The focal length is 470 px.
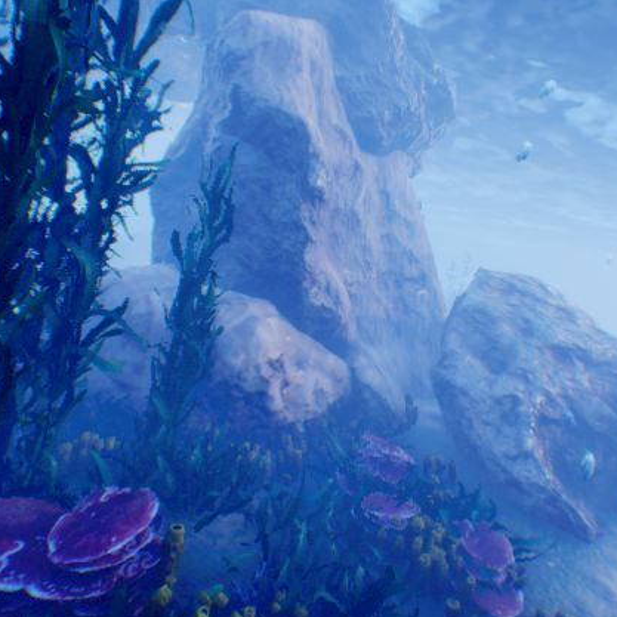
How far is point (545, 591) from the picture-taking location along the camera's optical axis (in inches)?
272

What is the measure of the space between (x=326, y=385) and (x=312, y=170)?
4.55 m

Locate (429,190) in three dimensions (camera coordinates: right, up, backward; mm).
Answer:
(11147, 10835, -41253)

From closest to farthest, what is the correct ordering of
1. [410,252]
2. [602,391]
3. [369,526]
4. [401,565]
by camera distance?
[401,565] → [369,526] → [602,391] → [410,252]

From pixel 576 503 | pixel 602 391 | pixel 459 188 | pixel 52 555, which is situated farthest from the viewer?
pixel 459 188

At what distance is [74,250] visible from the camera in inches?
199

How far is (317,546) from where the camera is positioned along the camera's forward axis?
6203 mm

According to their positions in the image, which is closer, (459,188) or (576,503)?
(576,503)

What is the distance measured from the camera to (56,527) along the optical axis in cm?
462

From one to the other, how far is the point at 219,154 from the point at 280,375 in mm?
5040

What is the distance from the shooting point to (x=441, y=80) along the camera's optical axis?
50.3 ft

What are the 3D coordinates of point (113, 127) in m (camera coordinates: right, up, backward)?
(-1.94, 1.85, -4.99)

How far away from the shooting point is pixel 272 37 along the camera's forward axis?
1083 centimetres

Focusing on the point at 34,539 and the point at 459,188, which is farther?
the point at 459,188

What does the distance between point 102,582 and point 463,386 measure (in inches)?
310

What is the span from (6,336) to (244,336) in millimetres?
4197

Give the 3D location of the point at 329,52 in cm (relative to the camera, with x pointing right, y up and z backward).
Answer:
(63, 739, -1312)

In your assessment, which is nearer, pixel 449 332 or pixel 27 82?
pixel 27 82

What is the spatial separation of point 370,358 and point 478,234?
186 feet

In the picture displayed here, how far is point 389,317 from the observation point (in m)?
13.9

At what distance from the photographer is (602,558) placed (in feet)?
25.4

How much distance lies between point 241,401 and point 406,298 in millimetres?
7234

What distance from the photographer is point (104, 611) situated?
4.54 metres
